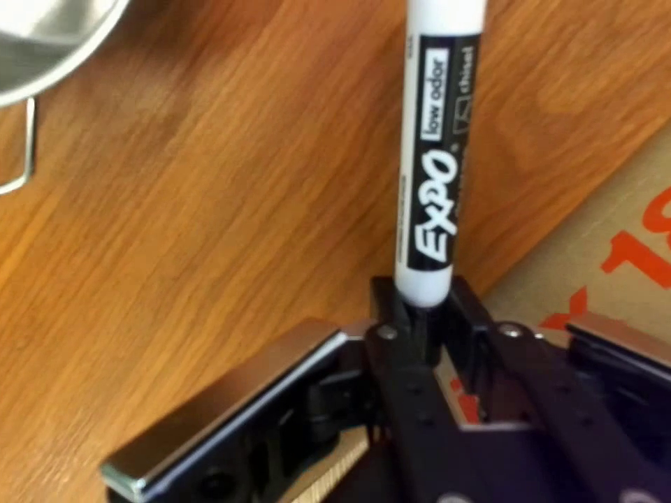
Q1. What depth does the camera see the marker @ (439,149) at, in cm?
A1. 12.7 cm from the camera.

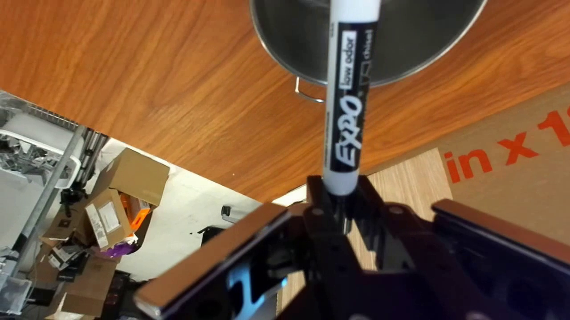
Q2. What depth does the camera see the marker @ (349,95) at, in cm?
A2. 12.7 cm from the camera.

